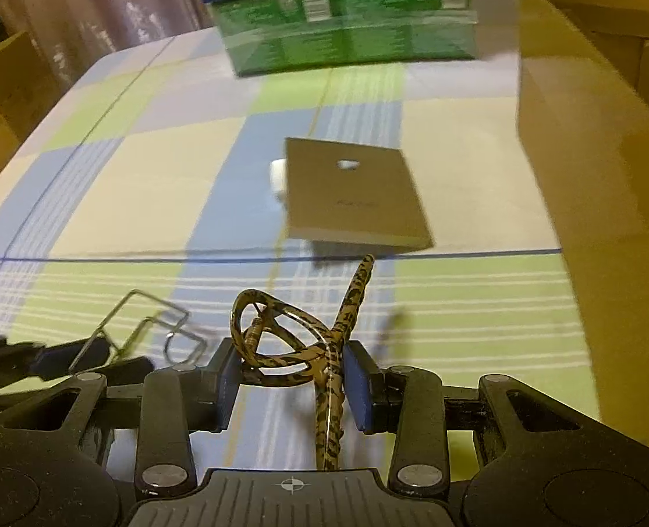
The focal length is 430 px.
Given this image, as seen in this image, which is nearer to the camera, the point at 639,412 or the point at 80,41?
the point at 639,412

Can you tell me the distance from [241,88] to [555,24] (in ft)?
1.121

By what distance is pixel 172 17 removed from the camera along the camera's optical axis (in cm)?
132.3

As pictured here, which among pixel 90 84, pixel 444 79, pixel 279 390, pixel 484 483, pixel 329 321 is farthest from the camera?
pixel 90 84

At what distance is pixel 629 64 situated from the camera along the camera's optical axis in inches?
9.35

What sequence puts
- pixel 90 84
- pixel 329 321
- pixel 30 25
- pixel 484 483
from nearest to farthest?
pixel 484 483, pixel 329 321, pixel 90 84, pixel 30 25

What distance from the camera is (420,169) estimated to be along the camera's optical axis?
30.7 cm

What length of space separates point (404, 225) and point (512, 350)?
9.9 centimetres

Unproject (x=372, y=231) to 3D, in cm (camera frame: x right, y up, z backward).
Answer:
(2.8, 1.9, -25.3)

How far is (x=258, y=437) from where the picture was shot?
207mm

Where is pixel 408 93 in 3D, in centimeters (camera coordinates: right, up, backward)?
(7.9, 15.4, -37.2)

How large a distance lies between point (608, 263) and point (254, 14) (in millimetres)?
386

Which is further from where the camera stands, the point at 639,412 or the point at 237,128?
the point at 237,128

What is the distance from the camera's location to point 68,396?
0.078 metres

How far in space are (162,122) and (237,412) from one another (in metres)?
0.336

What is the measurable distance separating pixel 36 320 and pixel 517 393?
1.092 ft

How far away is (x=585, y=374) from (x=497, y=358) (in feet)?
0.165

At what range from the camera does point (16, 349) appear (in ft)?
0.626

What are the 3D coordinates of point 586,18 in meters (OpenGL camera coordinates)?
(0.180, 0.160, -0.219)

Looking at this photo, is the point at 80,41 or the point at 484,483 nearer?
the point at 484,483

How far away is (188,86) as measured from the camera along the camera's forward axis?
46.9cm

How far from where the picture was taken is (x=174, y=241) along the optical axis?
1.015ft

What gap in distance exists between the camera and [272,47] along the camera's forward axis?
41.4cm
